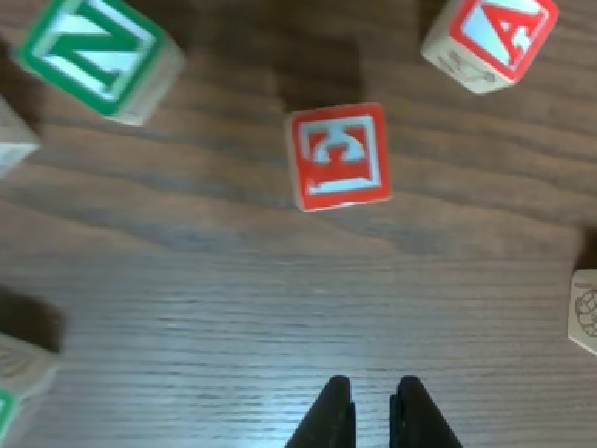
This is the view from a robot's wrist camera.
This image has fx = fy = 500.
### I'd like to know which is nearer the camera: the red block at pixel [340, 156] or the spot at [185, 379].
The red block at pixel [340, 156]

### The spot at [210, 25] is less than 7.2 cm from camera, true?
Nope

### From the camera, how far is the spot at [128, 274] in centimetres? A rough figure will do.
Approx. 18 cm

